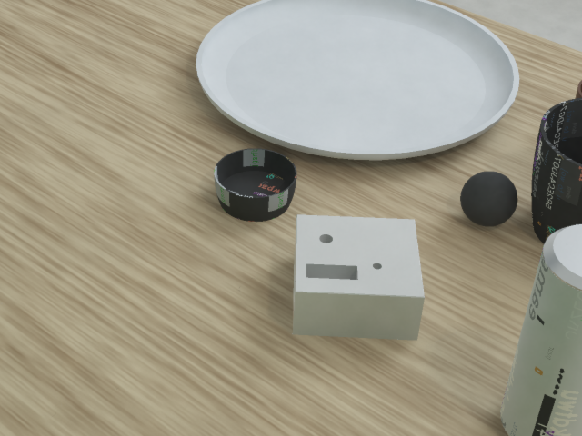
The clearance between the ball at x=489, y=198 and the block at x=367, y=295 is 56mm.
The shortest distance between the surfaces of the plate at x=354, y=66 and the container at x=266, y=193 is 22mm.
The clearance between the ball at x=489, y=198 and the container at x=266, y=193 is 118mm.
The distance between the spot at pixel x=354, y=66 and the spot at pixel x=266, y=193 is 202mm.
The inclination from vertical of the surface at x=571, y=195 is 4°.
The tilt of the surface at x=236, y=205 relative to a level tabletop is 83°.
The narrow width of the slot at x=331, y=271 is 13mm.
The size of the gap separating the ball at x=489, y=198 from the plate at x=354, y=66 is 49mm.
